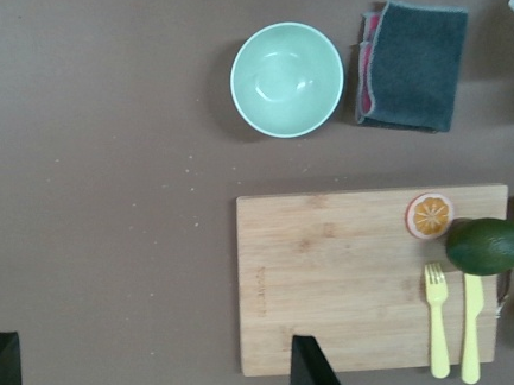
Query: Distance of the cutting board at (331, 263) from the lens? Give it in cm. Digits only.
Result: 56.3
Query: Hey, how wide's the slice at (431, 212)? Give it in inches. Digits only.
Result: 2.2
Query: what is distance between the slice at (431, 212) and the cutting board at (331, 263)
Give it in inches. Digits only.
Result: 5.3
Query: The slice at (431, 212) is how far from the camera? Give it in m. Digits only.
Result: 0.550
